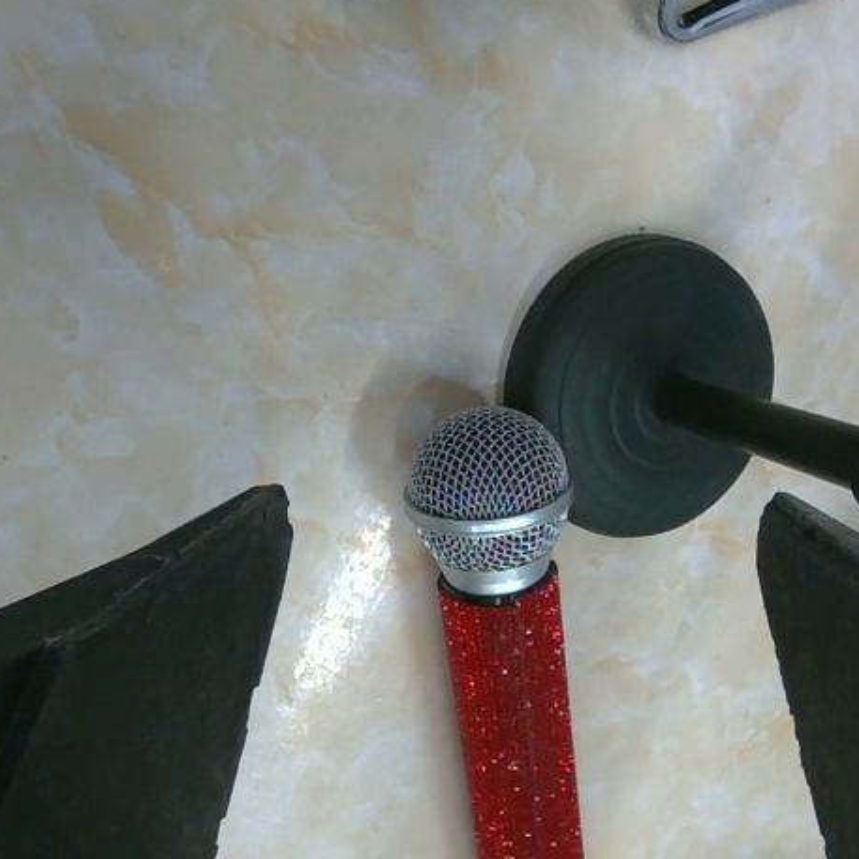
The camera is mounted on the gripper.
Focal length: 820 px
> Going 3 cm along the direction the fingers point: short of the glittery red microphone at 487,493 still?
Yes
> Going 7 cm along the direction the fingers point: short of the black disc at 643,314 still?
Yes
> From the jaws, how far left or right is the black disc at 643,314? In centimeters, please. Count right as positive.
4.3
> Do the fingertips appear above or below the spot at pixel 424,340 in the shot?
Below
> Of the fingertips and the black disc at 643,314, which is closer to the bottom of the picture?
The fingertips
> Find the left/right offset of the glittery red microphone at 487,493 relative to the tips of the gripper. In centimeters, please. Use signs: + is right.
-0.8
